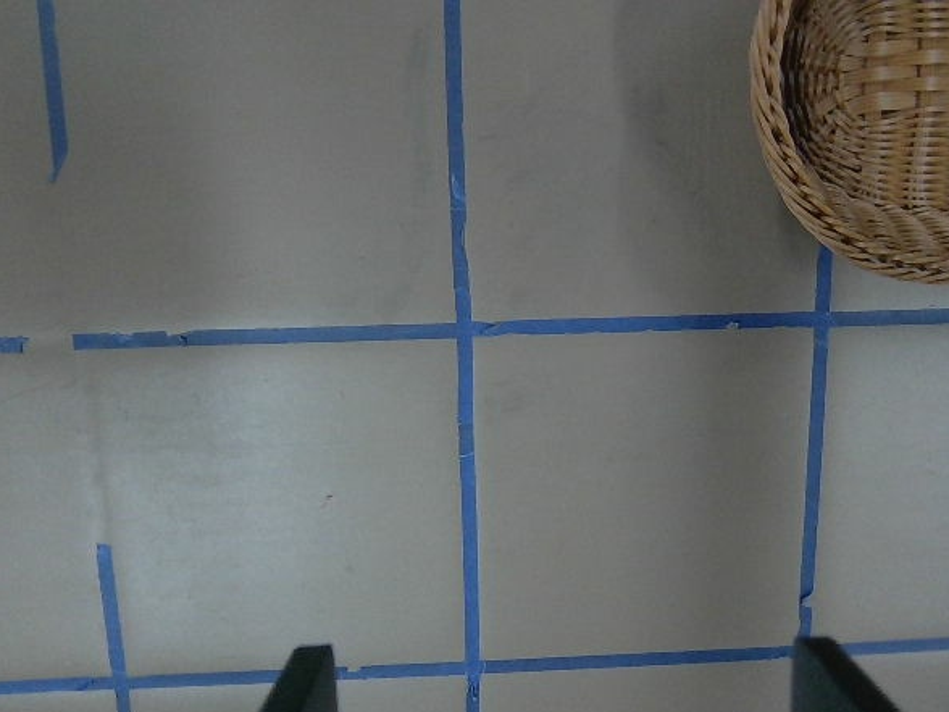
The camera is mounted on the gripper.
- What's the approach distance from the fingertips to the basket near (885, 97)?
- 12.7 inches
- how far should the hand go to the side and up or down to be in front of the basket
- 8.7 inches to the right / 7.9 inches up
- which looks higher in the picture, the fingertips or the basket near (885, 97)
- the basket near (885, 97)
